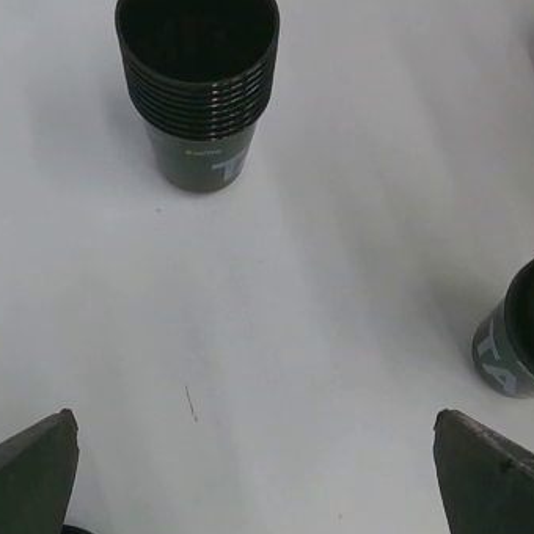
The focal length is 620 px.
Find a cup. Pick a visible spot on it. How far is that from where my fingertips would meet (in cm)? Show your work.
Where the fingertips would meet: pixel (252, 426), depth ≈ 14.9 cm
Cup: pixel (197, 30), depth ≈ 37.0 cm
Forward = object depth − fingertip depth = 37.0 − 14.9 = 22.1 cm
Right of the fingertips ≈ -3.6 cm
Down from the fingertips ≈ -21.4 cm
Straight-line distance = √(forward² + right² + down²) = √(22.1² + (-3.6)² + (-21.4)²) = 31.0 cm
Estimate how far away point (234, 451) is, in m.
0.408
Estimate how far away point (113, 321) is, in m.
0.423
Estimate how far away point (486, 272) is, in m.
0.456
